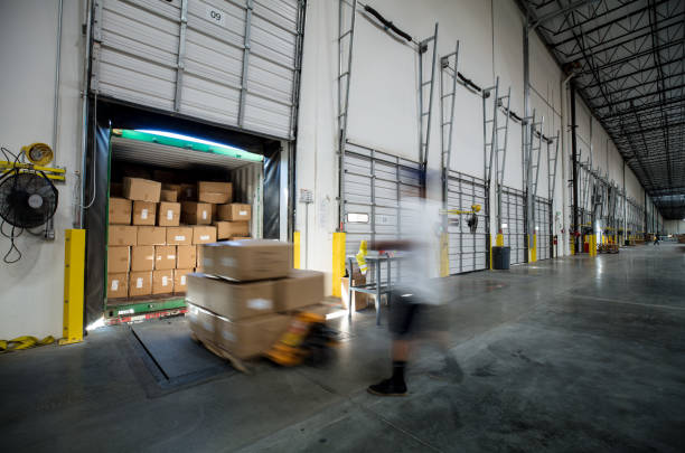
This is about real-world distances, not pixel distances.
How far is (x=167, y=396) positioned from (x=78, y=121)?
10.5ft

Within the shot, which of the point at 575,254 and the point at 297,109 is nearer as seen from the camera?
the point at 297,109

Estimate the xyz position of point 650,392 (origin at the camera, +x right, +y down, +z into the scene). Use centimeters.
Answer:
(228, 122, 225)

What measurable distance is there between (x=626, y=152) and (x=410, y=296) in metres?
41.9

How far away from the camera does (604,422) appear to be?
1.89m

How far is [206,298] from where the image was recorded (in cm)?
301

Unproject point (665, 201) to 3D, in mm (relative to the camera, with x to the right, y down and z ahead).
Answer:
(60281, -4597, 56906)

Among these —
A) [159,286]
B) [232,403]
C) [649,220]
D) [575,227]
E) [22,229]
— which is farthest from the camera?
[649,220]

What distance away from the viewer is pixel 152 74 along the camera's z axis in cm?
385

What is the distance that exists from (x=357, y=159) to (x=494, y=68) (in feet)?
27.3

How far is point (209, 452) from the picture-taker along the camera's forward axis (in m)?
1.61

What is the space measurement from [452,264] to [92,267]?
28.0 feet

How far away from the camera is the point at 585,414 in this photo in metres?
1.98

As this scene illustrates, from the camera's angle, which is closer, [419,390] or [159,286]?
[419,390]

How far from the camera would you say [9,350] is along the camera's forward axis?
9.84 feet

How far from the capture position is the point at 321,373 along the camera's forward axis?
8.57ft

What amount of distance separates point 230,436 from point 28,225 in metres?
3.05

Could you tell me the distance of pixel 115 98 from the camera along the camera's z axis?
11.8 feet

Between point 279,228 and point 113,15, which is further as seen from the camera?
point 279,228

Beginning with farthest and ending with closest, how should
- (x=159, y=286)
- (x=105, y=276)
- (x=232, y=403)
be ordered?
1. (x=159, y=286)
2. (x=105, y=276)
3. (x=232, y=403)

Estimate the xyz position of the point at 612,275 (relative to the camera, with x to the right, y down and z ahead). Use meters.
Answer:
(7.87, 1.43, 8.88)

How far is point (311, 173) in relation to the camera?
18.2 feet

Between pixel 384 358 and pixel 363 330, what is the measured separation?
934 mm
